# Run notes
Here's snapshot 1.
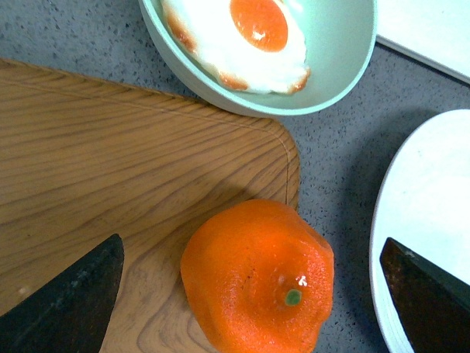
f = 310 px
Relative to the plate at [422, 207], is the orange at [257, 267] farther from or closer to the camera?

closer

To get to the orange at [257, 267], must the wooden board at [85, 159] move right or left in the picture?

right

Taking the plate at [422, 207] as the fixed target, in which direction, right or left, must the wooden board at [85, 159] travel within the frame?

right

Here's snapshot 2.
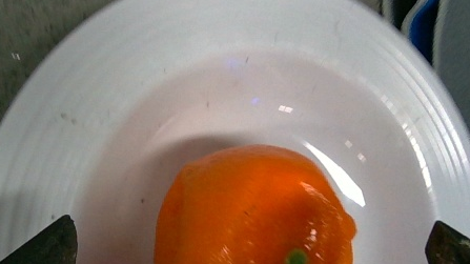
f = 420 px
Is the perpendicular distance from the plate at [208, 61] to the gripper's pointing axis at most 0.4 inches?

No.

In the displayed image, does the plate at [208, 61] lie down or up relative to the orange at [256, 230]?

up

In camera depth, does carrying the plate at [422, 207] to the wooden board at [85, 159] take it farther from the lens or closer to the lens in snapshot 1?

closer

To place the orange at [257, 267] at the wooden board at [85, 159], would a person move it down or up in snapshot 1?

up

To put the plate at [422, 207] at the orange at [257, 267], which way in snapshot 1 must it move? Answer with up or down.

down

